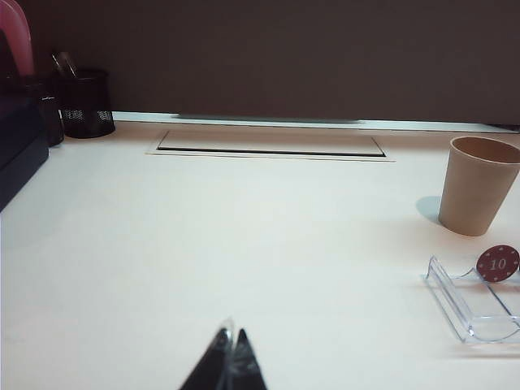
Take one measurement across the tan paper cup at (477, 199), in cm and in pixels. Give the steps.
Actual span ≈ 11.1 cm
Edges: (472, 235), (487, 138)
Span in the image = sqrt((487 - 472)^2 + (235 - 138)^2) = 98 px
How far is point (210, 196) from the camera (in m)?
0.466
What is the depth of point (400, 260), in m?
0.368
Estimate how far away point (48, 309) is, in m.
0.298
